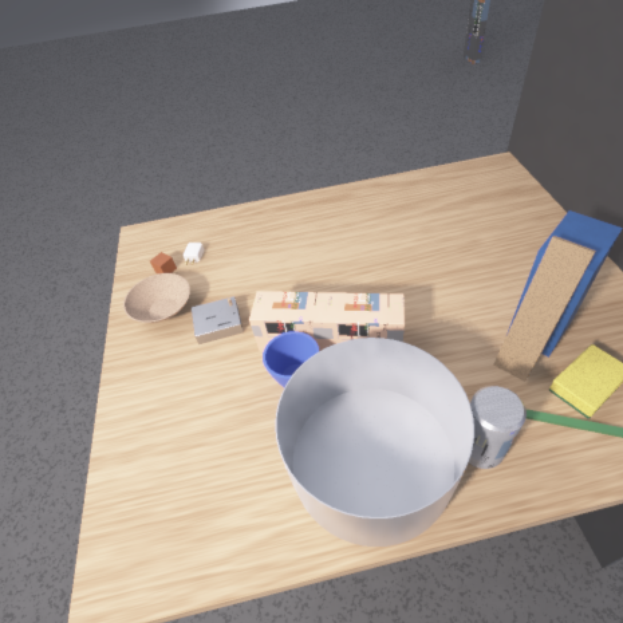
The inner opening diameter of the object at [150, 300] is 4.7 in.
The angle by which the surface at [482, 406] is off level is 1 degree.
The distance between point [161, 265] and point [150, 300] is 3.2 in.
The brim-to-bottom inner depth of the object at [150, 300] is 1.4 in.
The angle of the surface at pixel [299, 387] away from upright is 1 degree.
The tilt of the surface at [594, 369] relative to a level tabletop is 0 degrees.
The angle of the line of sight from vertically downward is 41 degrees.
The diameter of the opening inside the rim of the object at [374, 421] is 9.4 in.
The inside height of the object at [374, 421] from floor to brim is 5.1 in.
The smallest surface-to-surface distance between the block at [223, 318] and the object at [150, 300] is 0.5 in.
